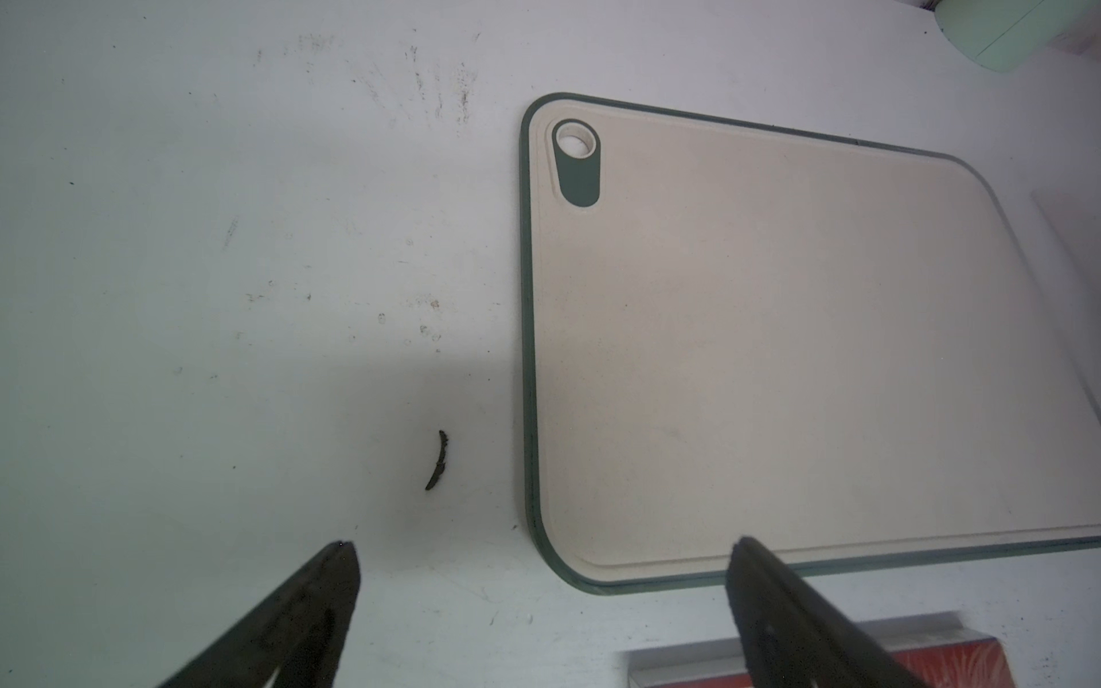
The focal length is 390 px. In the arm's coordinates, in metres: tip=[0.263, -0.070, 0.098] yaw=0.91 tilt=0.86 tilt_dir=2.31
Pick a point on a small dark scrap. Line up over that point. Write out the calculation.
Small dark scrap: at (441, 462)
Spot straight below the gripper: (507, 530)
Gap right in the picture ≈ -0.033 m
Gap up in the picture ≈ 0.028 m
Picture right, in the arm's axes = (cos(yaw), sin(yaw)) = (cos(0.91), sin(0.91)) = (0.614, 0.790)
Picture up, in the arm's axes = (-sin(yaw), cos(yaw)) = (-0.790, 0.614)
Move = gap right × picture right + gap up × picture up = -0.033 × (0.614, 0.790) + 0.028 × (-0.790, 0.614) = (-0.042, -0.009) m
Target = tip + move = (0.263, -0.070) + (-0.042, -0.009) = (0.221, -0.079) m
Distance to move = √((-0.042)² + (-0.009)²) = 0.043 m
Lined up before the move (within 0.02 m)? 0.043 ≥ 0.02, so no
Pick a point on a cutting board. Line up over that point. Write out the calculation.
Cutting board: at (800, 374)
Spot straight below the gripper: (507, 530)
Gap right in the picture ≈ 0.173 m
Gap up in the picture ≈ 0.079 m
Picture right, in the arm's axes = (cos(yaw), sin(yaw)) = (cos(0.91), sin(0.91)) = (0.614, 0.790)
Picture up, in the arm's axes = (-sin(yaw), cos(yaw)) = (-0.790, 0.614)
Move = gap right × picture right + gap up × picture up = 0.173 × (0.614, 0.790) + 0.079 × (-0.790, 0.614) = (0.044, 0.185) m
Target = tip + move = (0.263, -0.070) + (0.044, 0.185) = (0.307, 0.115) m
Distance to move = √(0.044² + 0.185²) = 0.190 m
Lined up before the move (within 0.02 m)? 0.190 ≥ 0.02, so no
